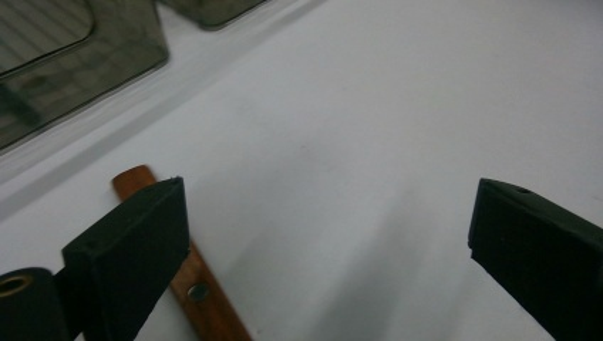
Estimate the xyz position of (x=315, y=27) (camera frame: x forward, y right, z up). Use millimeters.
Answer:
(214, 10, 99)

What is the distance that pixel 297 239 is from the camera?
0.13 meters

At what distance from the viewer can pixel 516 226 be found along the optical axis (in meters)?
0.07

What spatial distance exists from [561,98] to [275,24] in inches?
7.55

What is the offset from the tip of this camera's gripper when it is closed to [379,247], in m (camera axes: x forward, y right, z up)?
(0.016, 0.022, -0.026)

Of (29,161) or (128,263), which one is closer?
(128,263)

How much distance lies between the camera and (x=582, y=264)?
6.1 cm

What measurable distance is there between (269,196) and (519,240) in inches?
3.62

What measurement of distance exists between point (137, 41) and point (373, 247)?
0.15 meters

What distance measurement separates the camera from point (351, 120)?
0.549 feet

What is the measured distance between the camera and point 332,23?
0.22 m

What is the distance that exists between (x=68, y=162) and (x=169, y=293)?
0.08 metres

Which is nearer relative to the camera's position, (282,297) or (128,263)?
(128,263)

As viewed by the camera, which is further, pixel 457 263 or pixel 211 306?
pixel 457 263

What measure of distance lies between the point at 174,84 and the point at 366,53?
0.398ft

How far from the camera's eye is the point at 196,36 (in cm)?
19.6

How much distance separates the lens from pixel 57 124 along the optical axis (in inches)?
5.83

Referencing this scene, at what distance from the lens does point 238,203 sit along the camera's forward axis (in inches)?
5.27

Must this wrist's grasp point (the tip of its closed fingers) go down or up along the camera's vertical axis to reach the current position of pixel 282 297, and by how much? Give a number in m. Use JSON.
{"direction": "down", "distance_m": 0.041}

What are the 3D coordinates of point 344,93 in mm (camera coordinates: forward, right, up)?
(179, 26, 44)

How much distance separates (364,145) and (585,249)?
10.4cm

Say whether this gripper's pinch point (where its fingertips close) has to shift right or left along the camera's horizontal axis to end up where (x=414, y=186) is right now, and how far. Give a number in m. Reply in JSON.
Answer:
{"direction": "right", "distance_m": 0.044}

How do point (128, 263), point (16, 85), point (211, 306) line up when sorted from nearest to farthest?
1. point (128, 263)
2. point (211, 306)
3. point (16, 85)

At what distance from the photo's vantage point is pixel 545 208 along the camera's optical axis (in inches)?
2.84

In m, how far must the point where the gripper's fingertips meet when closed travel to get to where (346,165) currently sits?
0.04

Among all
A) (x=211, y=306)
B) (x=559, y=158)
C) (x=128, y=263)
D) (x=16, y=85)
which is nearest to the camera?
(x=128, y=263)

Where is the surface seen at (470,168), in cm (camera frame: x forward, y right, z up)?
(15.6, 8.7, 0.1)
